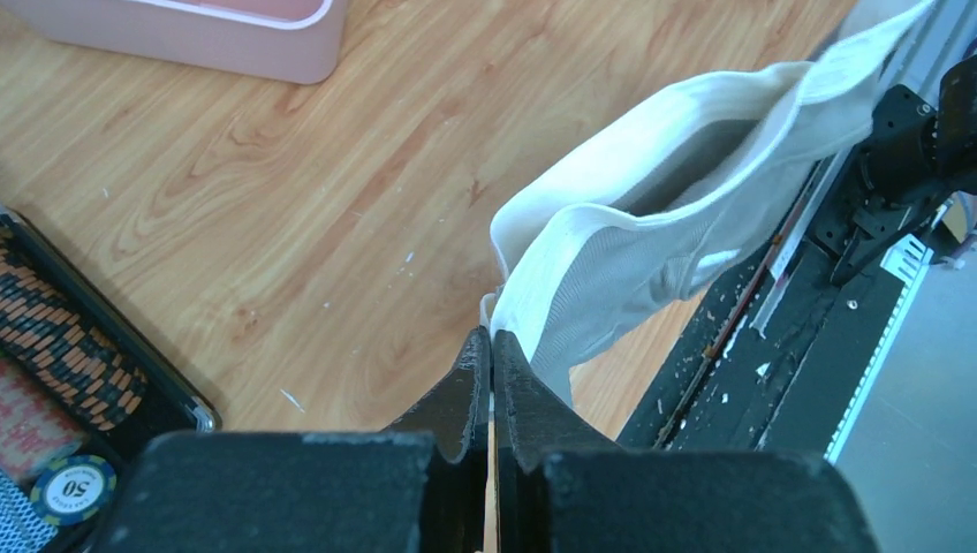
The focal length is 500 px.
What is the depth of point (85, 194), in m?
0.35
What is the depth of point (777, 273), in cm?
43.5
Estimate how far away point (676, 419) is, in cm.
40.5
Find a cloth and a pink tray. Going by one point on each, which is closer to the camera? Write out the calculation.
Cloth: at (612, 271), depth: about 16.9 cm
Pink tray: at (273, 39), depth: about 32.4 cm
Comparison: 16.9 < 32.4
Closer to the camera: cloth
